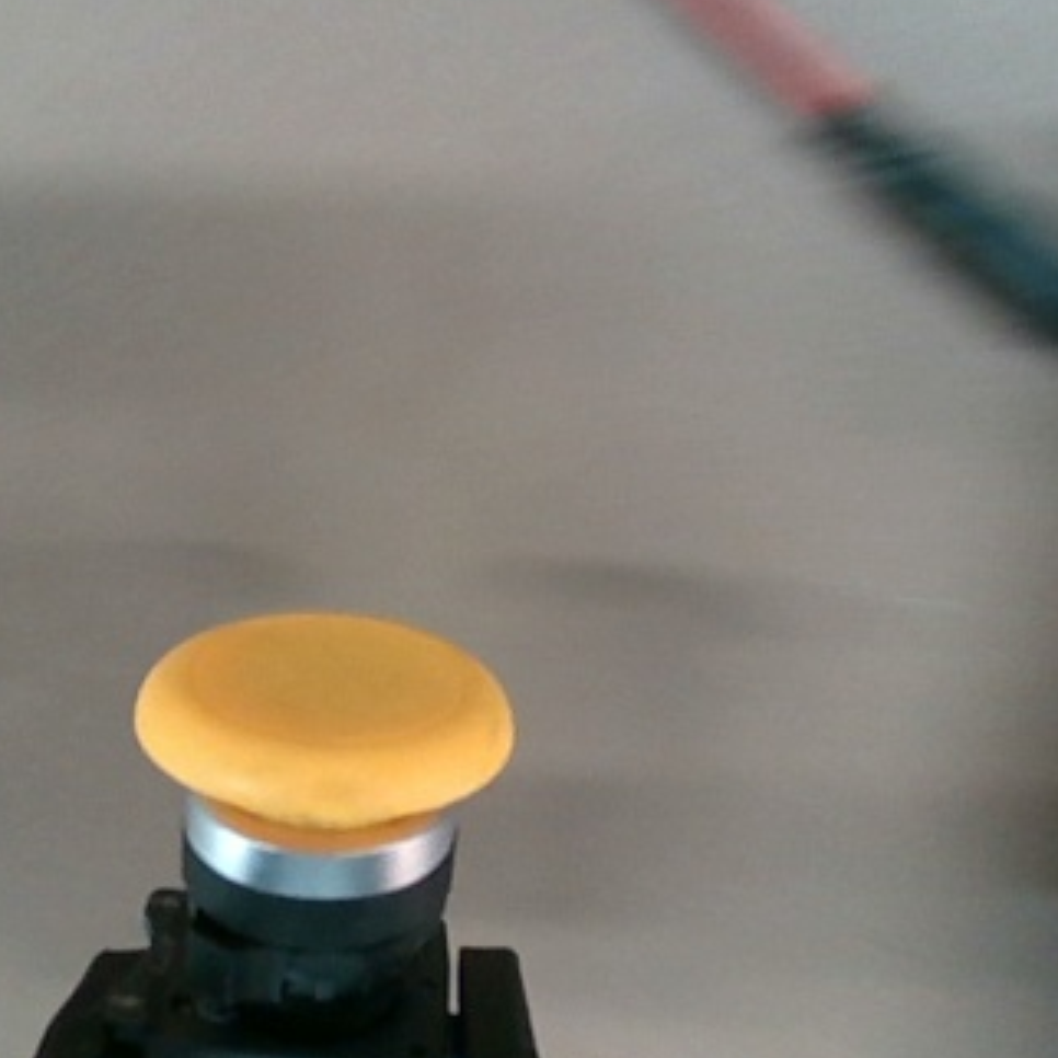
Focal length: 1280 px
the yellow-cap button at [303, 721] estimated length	3.8 cm
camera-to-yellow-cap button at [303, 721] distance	12.3 cm
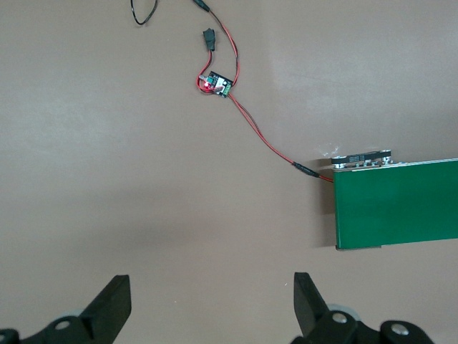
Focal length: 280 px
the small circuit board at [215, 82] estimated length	5.0 cm
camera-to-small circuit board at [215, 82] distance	53.7 cm
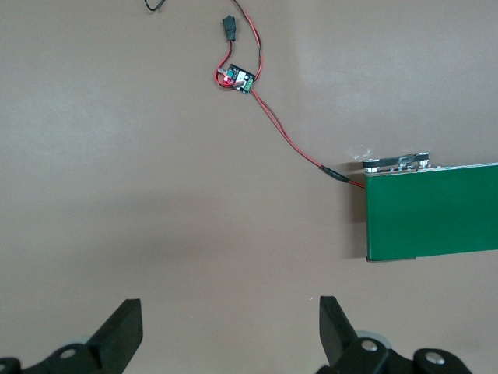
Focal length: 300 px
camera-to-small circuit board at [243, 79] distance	52.7 cm
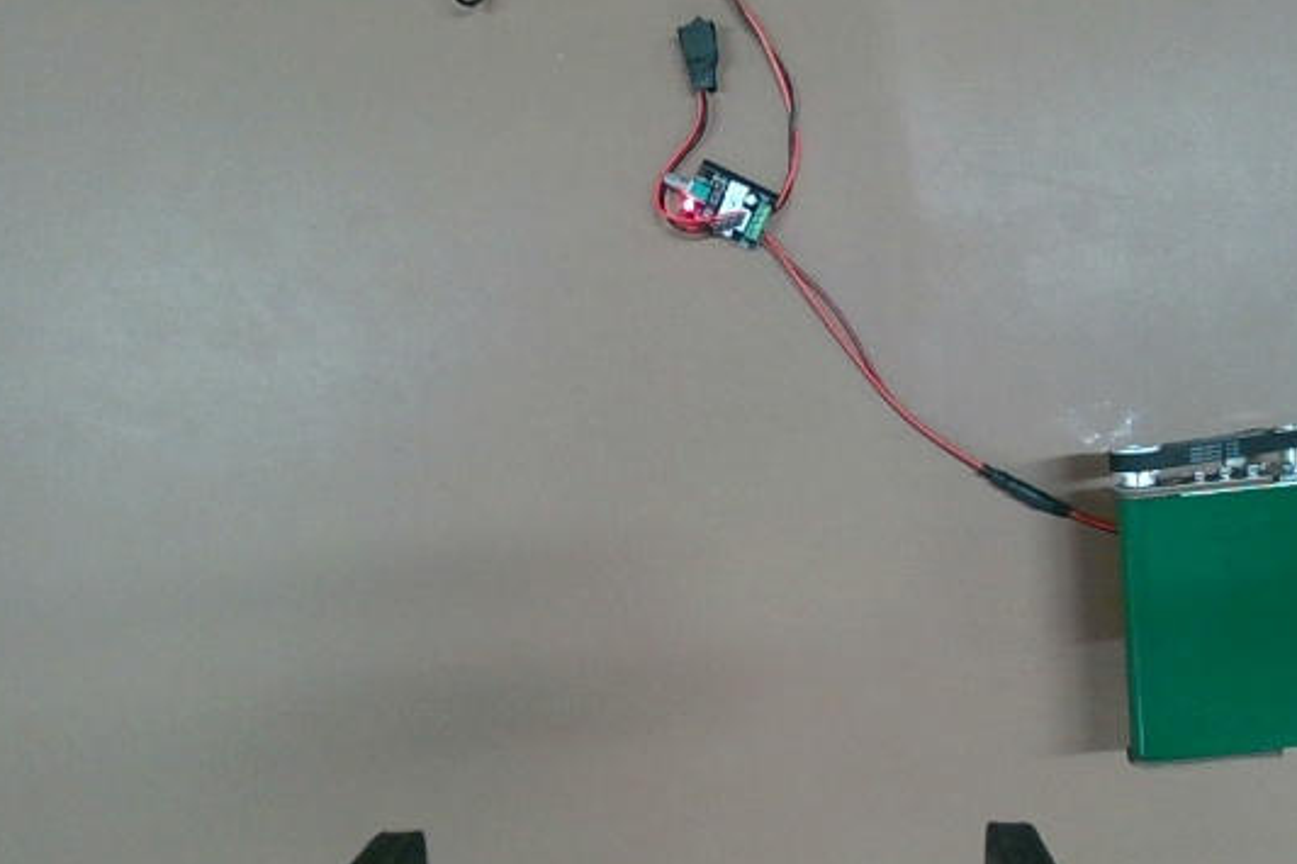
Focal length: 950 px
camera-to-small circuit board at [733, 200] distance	54.3 cm
